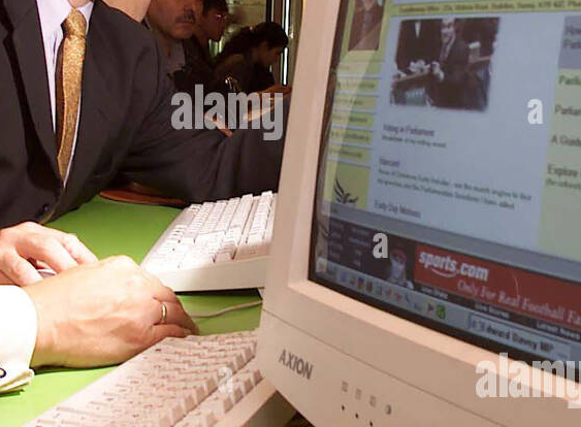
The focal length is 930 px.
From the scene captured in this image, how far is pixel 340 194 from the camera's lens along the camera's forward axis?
71cm

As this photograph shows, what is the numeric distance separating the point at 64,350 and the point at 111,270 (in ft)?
0.31

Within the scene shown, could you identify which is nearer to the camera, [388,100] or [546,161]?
[546,161]

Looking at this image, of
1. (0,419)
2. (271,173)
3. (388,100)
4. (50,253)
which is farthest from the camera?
(271,173)

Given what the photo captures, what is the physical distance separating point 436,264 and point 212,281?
0.63 m

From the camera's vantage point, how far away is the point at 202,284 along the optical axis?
1.21 m

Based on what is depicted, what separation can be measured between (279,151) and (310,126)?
113cm

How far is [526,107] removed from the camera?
547 millimetres

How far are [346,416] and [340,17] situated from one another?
11.6 inches

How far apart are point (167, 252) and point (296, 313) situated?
62 cm

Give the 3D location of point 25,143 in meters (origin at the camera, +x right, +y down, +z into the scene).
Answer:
(-0.46, -0.12, 1.58)

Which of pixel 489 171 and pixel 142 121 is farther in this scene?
pixel 142 121

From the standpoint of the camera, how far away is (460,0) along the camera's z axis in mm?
603

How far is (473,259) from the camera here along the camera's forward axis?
1.92 ft

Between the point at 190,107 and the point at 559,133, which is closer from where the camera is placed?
the point at 559,133

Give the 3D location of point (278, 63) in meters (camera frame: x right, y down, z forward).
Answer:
(-0.11, -1.34, 8.25)

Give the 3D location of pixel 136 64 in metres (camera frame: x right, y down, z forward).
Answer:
(-0.31, -0.30, 1.86)

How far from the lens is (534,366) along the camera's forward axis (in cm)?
55

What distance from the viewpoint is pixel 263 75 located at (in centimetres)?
641

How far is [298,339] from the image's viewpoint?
72 centimetres

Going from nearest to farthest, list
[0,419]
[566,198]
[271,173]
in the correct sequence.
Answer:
[566,198] < [0,419] < [271,173]

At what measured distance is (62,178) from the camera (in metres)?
1.63

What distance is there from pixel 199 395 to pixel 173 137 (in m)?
1.19
